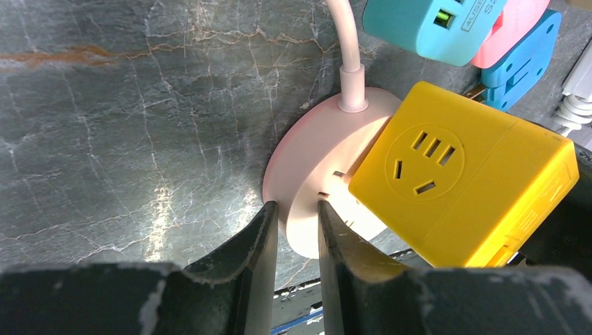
Which direction and how far sideways to align the fingertips with the pink adapter near column 527, row 14? (Unit: cm)

Looks like 12.9 cm to the right.

How much do the fingers need to go left or right to get in line with the yellow plug near column 465, row 174? (Unit: cm)

My estimate is 6.0 cm to the right.

How far is the pink adapter near column 527, row 14 in front of your fingers, counting only the gripper's forward direction? (Unit: cm)

The pink adapter near column 527, row 14 is 9.1 cm ahead.

